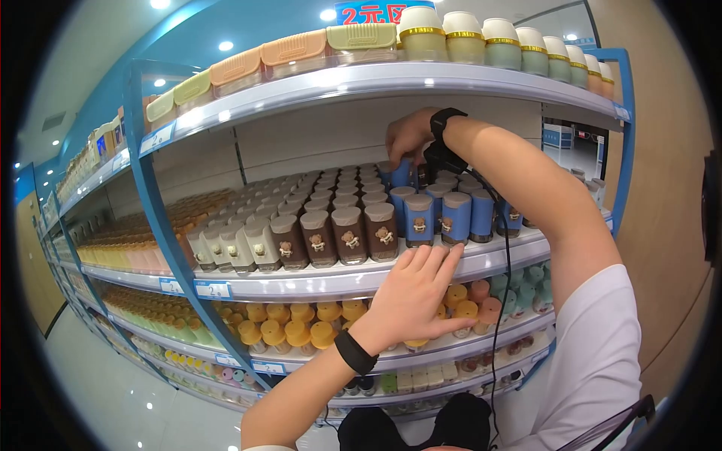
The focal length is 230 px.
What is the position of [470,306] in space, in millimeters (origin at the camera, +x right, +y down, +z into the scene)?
(221, 209, 439)

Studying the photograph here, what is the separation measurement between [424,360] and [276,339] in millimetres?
452

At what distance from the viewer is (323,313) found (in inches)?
20.09

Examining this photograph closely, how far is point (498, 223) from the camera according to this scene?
14.87 inches

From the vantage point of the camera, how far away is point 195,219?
1.372 feet

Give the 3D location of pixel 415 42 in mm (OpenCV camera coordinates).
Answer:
(55, -201, 219)

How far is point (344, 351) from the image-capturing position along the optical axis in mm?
252

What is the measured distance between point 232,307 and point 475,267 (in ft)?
2.039

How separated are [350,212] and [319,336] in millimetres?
300

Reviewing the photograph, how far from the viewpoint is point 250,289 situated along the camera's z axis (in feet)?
1.106

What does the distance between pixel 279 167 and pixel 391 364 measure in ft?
2.263

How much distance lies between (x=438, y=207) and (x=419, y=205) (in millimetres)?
53

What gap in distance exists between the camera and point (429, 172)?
61.7cm

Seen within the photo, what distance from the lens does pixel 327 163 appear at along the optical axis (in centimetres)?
62.8

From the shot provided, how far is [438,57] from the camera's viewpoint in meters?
0.224

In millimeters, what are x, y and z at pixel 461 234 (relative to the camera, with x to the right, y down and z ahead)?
(147, 37, 345)

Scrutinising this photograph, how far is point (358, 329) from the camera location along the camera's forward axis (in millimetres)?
271
